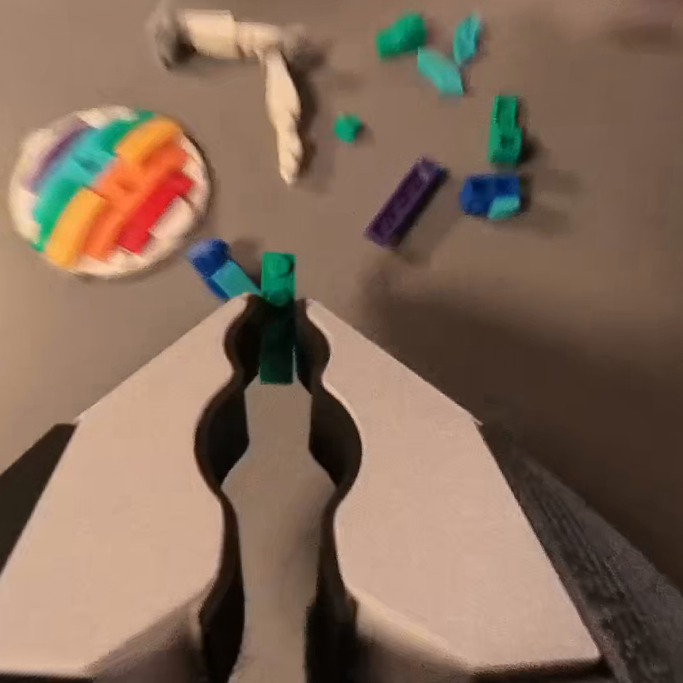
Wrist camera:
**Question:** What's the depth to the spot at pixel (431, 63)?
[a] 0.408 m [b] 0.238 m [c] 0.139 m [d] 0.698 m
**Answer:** b

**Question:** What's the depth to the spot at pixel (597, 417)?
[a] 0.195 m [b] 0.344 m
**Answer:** a

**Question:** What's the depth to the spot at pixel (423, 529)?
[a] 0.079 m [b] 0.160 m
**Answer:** a

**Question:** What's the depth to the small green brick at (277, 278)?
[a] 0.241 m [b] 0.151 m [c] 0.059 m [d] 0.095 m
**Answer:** b

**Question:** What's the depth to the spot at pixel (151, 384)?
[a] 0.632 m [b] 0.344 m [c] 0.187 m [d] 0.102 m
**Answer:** d

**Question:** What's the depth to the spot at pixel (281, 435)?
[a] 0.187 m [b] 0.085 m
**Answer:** a

